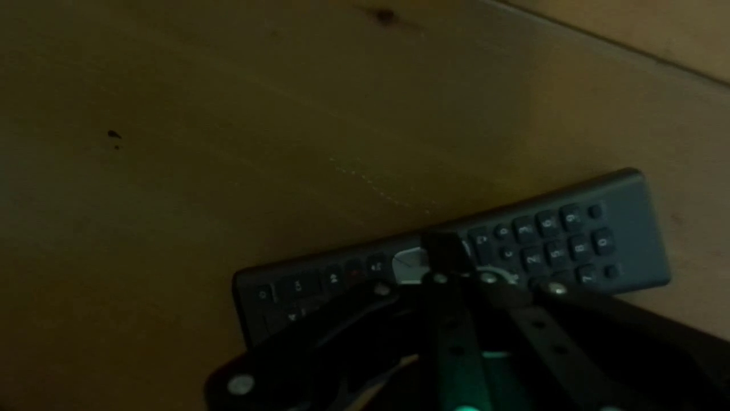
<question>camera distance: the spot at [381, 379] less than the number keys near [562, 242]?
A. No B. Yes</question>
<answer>B</answer>
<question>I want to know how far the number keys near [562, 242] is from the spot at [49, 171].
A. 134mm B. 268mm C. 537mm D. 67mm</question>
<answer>B</answer>
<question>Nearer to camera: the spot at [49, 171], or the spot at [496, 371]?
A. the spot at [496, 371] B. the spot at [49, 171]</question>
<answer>A</answer>
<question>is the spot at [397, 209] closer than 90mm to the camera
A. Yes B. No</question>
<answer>B</answer>
